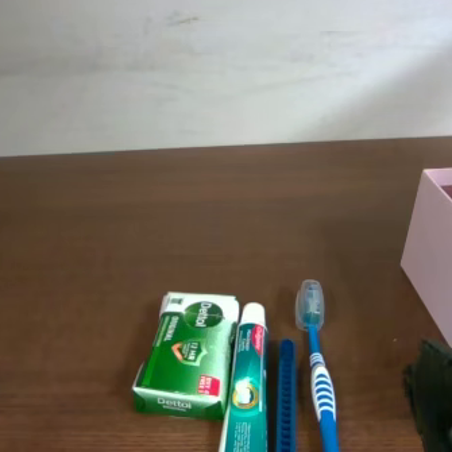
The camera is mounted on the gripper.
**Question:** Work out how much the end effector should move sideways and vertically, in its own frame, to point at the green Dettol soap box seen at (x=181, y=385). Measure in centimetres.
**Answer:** 1.2cm to the left, 13.7cm down

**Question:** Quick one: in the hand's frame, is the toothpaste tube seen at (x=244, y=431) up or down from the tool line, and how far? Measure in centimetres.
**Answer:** 14.9cm down

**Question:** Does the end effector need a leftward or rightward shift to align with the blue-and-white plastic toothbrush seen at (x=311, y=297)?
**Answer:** right

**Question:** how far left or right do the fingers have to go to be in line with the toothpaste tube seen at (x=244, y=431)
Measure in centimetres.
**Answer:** 2.5cm to the right

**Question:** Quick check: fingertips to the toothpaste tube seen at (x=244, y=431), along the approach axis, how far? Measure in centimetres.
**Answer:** approximately 9.6cm

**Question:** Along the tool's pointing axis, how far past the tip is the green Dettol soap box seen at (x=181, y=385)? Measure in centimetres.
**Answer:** approximately 11.8cm

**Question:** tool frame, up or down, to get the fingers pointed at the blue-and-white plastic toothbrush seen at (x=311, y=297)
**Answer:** down

